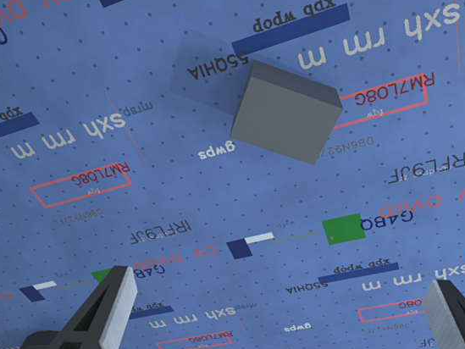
Operator: Teleop check — nudging the hand 70 mm forward, would it still be short of the block at [285, 113]?
Robot: yes
Operator: Align with the spot at [144, 239]: left or right?
Robot: left
Operator: The gripper tips — how far from the spot at [156, 61]?
Robot: 178 mm
